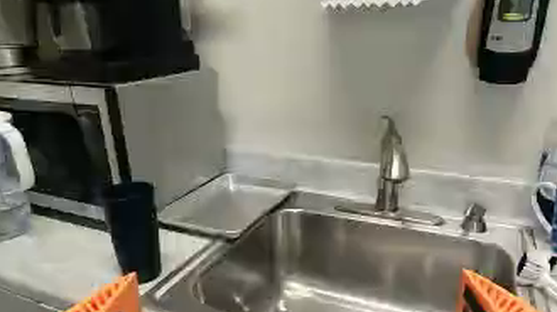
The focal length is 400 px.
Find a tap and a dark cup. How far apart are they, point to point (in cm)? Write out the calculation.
Tap: at (394, 171), depth ~ 89.0 cm
Dark cup: at (129, 201), depth ~ 67.3 cm
Offset across the image ~ 49.9 cm
Depth offset = 89.0 - 67.3 = 21.7 cm
Distance = sqrt(offset across the image**2 + depth offset**2) = sqrt(49.9**2 + 21.7**2) = 54.4 cm
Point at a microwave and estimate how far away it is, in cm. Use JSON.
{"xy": [95, 137], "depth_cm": 79.8}
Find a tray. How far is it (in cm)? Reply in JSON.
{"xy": [230, 204], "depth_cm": 96.4}
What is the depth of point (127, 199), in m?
0.67
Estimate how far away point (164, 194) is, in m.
0.95
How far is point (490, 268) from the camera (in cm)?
78.1
